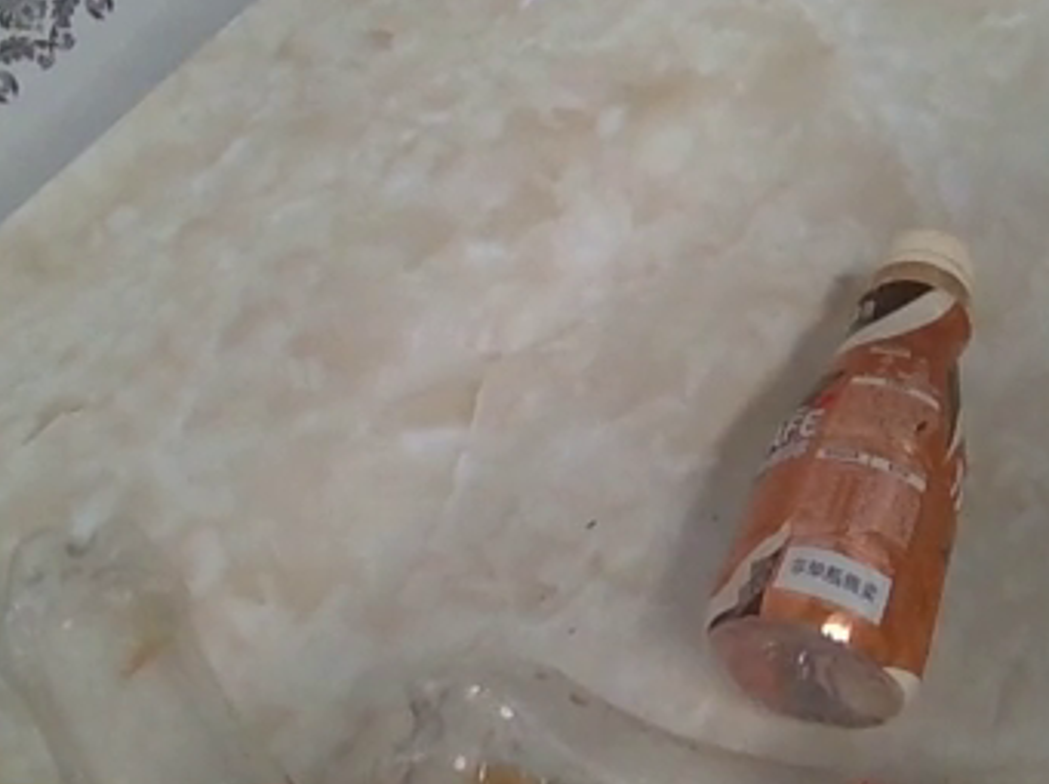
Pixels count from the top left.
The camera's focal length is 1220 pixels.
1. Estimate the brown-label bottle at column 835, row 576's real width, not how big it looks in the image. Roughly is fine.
around 5 centimetres
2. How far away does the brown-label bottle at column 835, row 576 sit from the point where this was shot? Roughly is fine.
around 30 centimetres
